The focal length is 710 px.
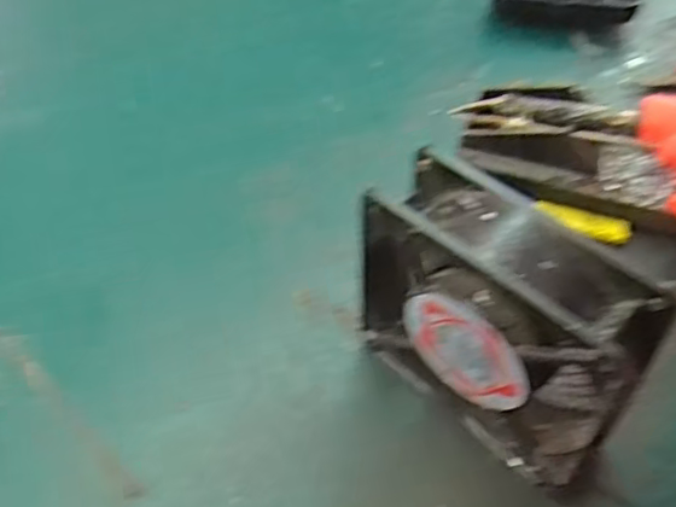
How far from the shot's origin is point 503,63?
53.0 centimetres

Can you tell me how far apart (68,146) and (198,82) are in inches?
4.27

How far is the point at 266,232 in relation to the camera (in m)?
0.430

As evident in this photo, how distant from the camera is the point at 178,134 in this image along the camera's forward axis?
1.587ft

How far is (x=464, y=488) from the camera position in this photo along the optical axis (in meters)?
0.334

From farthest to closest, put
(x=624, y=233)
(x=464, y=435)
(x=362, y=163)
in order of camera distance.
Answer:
(x=362, y=163)
(x=624, y=233)
(x=464, y=435)

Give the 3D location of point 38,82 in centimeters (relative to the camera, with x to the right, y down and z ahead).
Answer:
(-23.4, -13.3, 53.5)

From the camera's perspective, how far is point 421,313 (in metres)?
0.314

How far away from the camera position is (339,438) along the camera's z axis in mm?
349

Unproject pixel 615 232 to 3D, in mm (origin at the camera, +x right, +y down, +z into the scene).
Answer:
(160, -13, 418)

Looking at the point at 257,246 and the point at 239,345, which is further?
the point at 257,246

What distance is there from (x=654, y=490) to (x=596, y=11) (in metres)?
0.373

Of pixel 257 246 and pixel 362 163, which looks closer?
pixel 257 246

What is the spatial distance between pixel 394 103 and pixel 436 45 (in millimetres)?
78

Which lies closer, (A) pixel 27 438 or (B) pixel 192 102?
(A) pixel 27 438

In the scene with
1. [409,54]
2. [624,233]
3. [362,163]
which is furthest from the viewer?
[409,54]

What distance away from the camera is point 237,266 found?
0.414 meters

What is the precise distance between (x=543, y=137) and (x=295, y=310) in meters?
0.180

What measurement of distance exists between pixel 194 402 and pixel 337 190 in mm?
164

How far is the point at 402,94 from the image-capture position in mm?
511

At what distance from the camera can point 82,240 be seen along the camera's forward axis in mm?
426

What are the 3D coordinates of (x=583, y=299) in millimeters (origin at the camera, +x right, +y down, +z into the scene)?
(90, 17, 268)

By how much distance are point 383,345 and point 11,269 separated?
0.737 feet
